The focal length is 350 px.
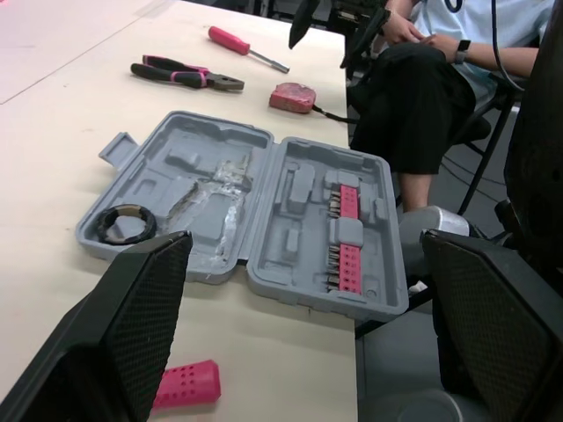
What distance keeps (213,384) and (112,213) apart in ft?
0.503

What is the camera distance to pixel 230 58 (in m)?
0.578

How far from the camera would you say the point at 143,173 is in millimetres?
316

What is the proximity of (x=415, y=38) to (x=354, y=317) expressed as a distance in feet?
3.455

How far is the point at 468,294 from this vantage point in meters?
0.079

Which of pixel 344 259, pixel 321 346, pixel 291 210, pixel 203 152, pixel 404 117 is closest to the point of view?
pixel 321 346

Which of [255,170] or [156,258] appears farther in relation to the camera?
[255,170]

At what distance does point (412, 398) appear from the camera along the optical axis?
0.949 ft

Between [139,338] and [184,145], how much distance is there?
318 millimetres

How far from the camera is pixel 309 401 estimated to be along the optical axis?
0.691ft

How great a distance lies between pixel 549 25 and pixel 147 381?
0.908 ft

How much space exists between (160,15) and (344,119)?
455 mm

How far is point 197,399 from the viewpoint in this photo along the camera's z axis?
19.3cm

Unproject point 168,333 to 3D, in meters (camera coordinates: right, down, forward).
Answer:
(-0.027, 0.030, 0.084)

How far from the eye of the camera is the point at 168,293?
84 mm

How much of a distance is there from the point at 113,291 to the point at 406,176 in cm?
101.1

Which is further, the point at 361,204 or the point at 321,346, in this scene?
the point at 361,204

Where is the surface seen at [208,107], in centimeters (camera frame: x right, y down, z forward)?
(-9.3, -13.4, 44.8)

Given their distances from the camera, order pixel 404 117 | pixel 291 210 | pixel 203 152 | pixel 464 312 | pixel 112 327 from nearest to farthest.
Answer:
pixel 112 327, pixel 464 312, pixel 291 210, pixel 203 152, pixel 404 117

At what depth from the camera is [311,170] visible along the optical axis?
35.0 cm

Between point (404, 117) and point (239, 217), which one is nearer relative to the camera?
point (239, 217)

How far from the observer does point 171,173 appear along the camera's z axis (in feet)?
1.061

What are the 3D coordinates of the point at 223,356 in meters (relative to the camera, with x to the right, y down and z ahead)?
(-0.036, 0.094, 0.221)
